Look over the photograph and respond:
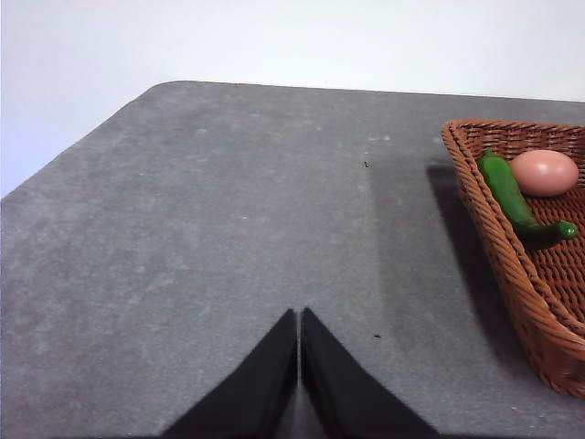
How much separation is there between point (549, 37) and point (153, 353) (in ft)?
2.33

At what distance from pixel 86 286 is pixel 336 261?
0.18 meters

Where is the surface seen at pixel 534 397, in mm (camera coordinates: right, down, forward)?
(130, 98, 230)

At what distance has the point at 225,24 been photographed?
66.6 centimetres

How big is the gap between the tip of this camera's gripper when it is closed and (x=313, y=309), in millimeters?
159

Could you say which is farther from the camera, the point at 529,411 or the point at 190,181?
the point at 190,181

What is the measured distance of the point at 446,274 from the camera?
1.028 ft

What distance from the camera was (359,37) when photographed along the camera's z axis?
2.173ft

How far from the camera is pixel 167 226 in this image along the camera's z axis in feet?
1.16

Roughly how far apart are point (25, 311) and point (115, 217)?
0.371ft

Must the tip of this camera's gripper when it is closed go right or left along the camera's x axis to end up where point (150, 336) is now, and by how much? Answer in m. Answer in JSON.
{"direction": "left", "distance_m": 0.093}

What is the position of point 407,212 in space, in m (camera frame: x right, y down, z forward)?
(0.100, -0.007, 0.384)

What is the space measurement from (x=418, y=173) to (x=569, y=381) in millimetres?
269

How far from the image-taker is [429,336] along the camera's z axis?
264 millimetres

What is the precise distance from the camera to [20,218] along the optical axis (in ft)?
1.17

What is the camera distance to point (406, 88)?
27.47 inches

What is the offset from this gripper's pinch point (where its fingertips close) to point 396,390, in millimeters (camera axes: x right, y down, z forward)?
(53, 65, 108)

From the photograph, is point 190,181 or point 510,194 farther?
point 190,181

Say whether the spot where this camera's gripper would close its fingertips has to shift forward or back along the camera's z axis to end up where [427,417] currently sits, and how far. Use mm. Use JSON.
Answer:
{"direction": "forward", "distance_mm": 96}

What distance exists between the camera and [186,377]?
0.765 ft

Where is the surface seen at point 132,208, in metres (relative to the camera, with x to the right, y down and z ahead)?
(-0.151, -0.010, 0.375)

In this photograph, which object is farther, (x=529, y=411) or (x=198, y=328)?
(x=198, y=328)

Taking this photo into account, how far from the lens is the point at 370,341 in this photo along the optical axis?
0.849ft

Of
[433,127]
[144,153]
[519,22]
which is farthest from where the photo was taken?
[519,22]

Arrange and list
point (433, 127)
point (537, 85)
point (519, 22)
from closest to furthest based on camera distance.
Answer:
1. point (433, 127)
2. point (519, 22)
3. point (537, 85)

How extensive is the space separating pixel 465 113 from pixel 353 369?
0.61m

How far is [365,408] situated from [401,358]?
190 mm
